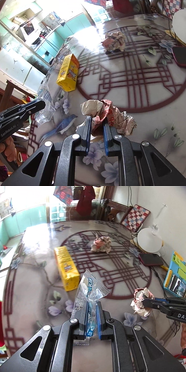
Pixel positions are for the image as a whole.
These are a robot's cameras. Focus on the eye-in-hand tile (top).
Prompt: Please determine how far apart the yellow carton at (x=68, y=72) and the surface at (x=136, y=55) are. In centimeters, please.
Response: Around 21.8 centimetres, point to point.

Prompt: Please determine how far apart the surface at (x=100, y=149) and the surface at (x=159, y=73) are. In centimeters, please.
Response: Around 23.0 centimetres, point to point.

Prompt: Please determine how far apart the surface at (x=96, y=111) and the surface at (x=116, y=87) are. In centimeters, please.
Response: Around 13.0 centimetres, point to point.

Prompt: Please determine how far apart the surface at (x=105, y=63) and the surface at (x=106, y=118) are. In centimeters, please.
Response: Around 21.7 centimetres, point to point.

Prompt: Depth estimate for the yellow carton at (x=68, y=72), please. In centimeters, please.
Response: About 26.5 centimetres.

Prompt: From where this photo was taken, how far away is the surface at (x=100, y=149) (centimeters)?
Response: The camera is 17.0 centimetres from the surface at (x=100, y=149).

